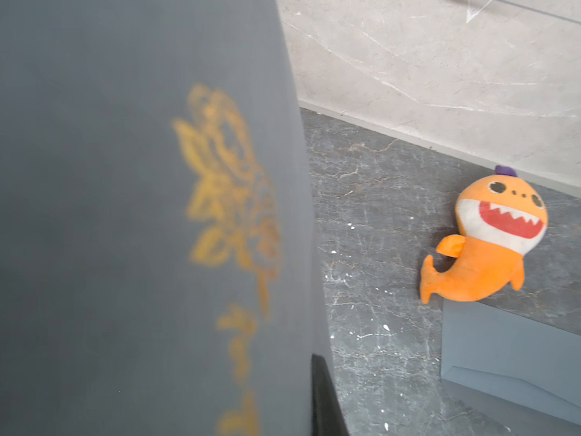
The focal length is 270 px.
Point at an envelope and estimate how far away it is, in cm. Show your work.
Pixel: (516, 366)
Opposite edges: (512, 431), (547, 325)
Size in the image = √((547 - 512)² + (431 - 325)²) = 112 px
Real size ≈ 15.3 cm
Distance from the camera = focal length · real size / size in the image = 270 · 15.3 / 112 = 36.9 cm
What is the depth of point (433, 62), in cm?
43.6
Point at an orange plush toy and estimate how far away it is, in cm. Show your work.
Pixel: (500, 210)
Opposite edges: (458, 301), (523, 180)
Size in the image = √((523 - 458)² + (301 - 180)²) = 137 px
Real size ≈ 19.4 cm
Distance from the camera = focal length · real size / size in the image = 270 · 19.4 / 137 = 38.2 cm
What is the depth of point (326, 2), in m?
0.413
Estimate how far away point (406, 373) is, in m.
0.348
